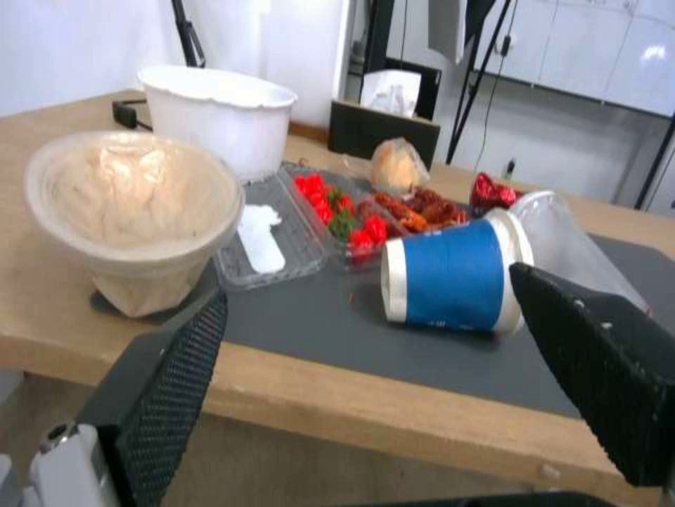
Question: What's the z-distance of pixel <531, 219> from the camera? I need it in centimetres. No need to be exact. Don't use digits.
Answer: thirty-six centimetres

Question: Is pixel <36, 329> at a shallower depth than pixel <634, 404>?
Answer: no

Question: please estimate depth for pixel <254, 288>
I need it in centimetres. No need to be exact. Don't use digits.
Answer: thirty centimetres

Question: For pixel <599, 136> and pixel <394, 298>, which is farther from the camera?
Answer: pixel <599, 136>

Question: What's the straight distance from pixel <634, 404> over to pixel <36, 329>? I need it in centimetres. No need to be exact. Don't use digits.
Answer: thirty centimetres

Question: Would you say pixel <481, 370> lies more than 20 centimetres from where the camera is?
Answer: yes

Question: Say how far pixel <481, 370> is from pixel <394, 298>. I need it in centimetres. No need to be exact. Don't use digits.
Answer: eight centimetres

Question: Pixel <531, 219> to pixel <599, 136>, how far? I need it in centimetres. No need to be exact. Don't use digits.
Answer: three hundred twenty centimetres

